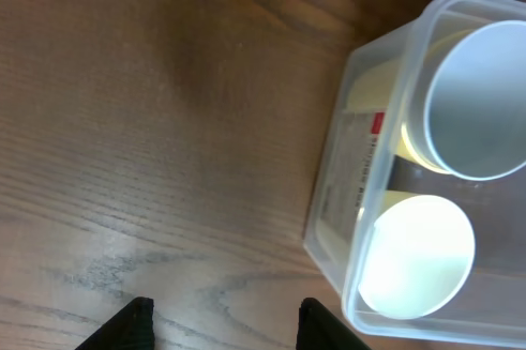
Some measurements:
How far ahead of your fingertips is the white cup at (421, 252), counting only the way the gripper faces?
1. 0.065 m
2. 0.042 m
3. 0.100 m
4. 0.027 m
3
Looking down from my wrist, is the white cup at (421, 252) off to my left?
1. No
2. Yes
1
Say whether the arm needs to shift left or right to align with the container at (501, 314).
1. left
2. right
2
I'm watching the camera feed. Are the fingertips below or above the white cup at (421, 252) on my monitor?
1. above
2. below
2
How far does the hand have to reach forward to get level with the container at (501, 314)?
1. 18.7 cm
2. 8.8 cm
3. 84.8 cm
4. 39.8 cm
1
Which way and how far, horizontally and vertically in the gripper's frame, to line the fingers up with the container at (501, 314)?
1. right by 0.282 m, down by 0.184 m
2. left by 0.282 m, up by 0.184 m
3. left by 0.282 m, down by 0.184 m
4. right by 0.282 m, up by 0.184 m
1
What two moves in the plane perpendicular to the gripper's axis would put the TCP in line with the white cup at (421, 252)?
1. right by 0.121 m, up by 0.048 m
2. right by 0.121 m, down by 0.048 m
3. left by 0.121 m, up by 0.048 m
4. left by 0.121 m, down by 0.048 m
2
